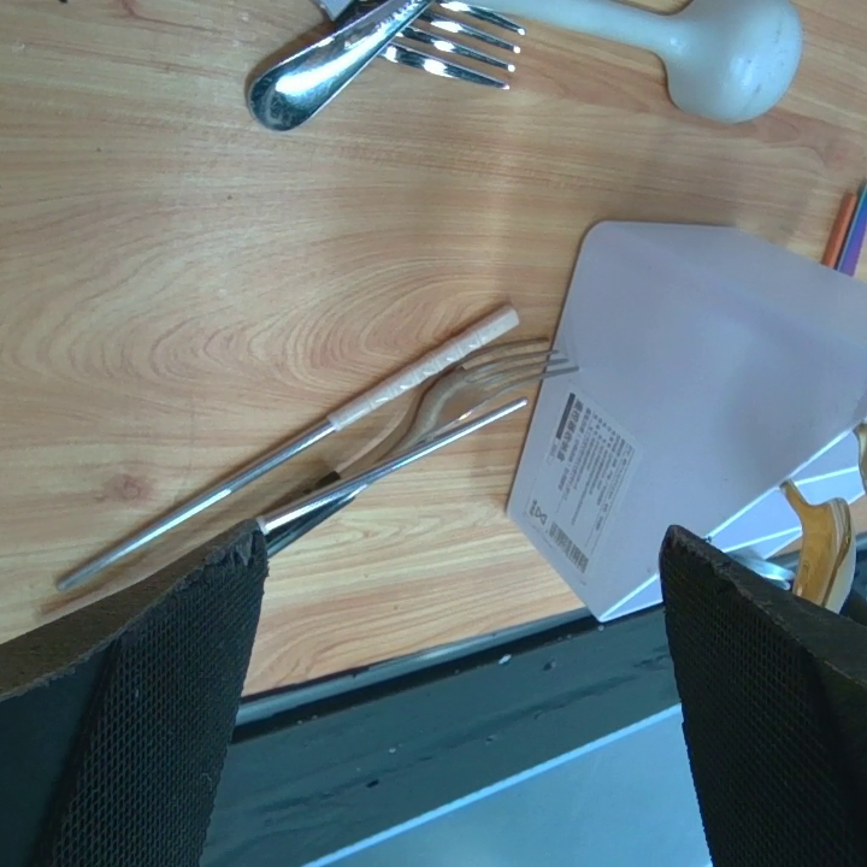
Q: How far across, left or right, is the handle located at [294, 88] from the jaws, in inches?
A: Approximately 1.8 in left.
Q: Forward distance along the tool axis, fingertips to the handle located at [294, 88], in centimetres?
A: Approximately 12.6 cm.
